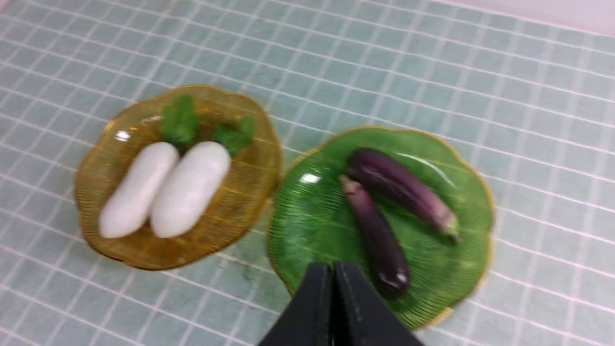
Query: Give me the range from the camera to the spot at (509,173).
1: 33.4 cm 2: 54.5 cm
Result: 2
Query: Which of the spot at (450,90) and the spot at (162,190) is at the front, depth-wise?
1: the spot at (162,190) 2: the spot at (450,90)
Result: 1
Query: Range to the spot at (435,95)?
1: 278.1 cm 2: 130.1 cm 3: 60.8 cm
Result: 3
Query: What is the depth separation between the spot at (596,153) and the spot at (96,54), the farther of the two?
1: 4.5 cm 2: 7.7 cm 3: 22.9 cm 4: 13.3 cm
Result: 4
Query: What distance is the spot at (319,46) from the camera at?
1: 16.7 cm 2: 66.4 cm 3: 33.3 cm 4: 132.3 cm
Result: 2
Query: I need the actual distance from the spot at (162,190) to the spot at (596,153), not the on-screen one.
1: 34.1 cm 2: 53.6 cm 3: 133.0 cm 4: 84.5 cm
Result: 2
